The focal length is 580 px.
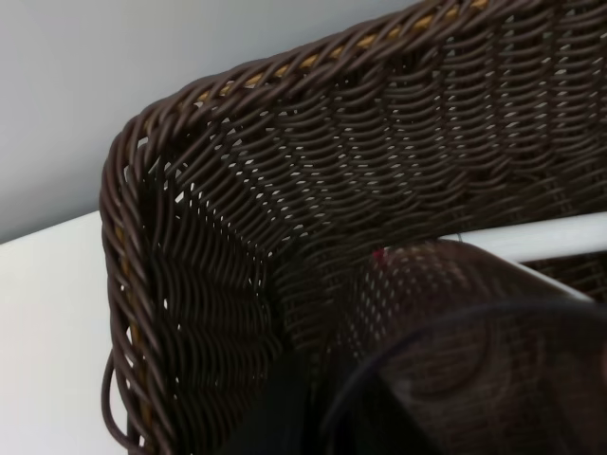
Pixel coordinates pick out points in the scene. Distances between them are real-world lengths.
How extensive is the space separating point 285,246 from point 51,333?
126mm

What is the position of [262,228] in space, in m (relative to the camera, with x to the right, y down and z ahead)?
(-0.021, 0.002, 0.284)

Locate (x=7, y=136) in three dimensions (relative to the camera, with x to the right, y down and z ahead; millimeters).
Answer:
(-167, -49, 327)

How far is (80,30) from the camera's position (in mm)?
295

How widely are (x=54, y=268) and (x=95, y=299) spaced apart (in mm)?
29

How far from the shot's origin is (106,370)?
11.08 inches

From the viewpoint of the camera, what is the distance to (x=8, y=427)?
0.929 feet

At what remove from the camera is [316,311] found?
0.281 meters

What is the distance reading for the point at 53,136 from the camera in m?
0.332

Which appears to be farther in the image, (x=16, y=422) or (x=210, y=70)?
(x=210, y=70)

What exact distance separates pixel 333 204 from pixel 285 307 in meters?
0.056

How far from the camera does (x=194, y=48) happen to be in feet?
1.031

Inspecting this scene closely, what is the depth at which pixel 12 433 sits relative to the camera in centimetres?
28.2

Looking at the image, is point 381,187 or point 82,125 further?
point 82,125

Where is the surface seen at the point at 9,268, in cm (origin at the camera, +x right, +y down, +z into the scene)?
(-15.7, 2.4, 30.9)

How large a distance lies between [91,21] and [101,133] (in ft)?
0.220

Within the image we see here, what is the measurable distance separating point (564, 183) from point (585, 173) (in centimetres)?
1.1

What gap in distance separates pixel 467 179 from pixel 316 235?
0.079 metres

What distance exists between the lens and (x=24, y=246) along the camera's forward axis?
0.311 meters

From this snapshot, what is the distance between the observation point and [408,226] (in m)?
0.287
